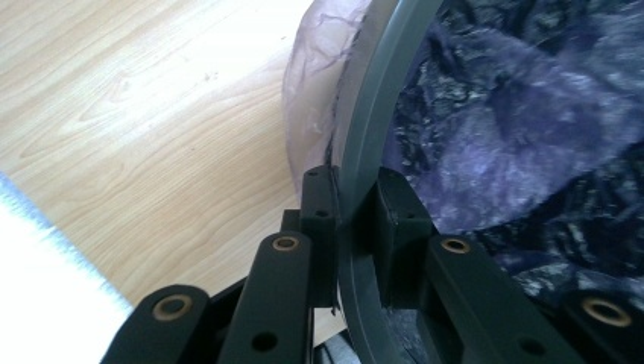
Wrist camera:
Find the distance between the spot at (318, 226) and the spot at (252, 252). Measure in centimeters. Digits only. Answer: 34.6
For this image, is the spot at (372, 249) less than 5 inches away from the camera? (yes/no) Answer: yes
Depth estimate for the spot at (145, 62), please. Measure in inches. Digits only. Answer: 13.3
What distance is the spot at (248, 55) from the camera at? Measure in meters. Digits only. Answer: 0.347
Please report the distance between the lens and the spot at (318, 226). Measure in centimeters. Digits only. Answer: 7.9
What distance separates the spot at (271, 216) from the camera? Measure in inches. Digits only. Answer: 15.6
